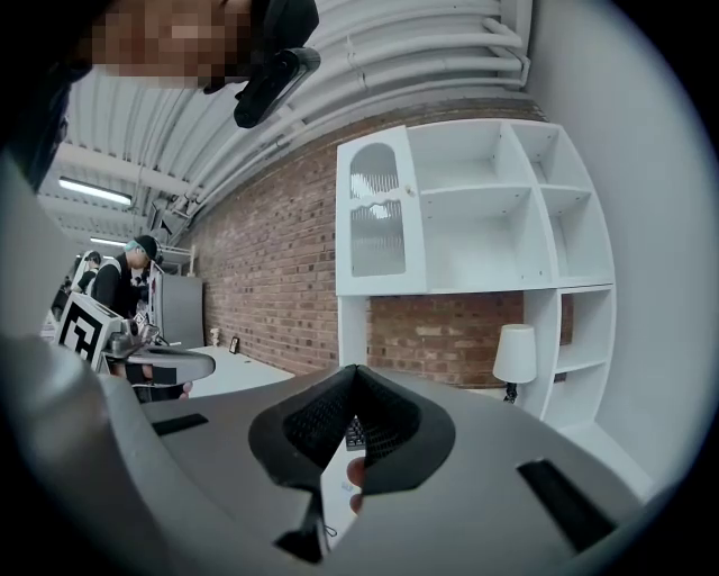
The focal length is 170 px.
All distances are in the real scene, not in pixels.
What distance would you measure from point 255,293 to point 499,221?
1.631 m

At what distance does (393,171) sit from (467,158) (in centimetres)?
44.1

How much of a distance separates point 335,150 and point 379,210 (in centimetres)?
90.6

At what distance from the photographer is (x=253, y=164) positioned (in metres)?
1.285

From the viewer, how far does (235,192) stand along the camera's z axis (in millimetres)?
1583

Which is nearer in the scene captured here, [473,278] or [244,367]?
[473,278]

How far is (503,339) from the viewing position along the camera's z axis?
45.9 centimetres

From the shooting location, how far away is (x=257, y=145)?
1067 mm

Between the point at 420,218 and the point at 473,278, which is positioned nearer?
the point at 420,218

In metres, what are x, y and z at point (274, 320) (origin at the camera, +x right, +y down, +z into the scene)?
(-0.614, 0.263, 1.154)

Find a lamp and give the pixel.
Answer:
[513,353]

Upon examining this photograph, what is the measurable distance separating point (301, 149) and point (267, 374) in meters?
1.777

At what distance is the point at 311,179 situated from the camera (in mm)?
1099

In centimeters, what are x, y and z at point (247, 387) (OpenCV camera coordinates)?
(-64.8, 60.4, 79.8)

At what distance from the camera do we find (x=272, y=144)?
43.33 inches

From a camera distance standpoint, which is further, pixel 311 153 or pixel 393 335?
pixel 311 153

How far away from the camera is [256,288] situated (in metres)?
1.259

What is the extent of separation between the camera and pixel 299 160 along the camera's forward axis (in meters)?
1.175
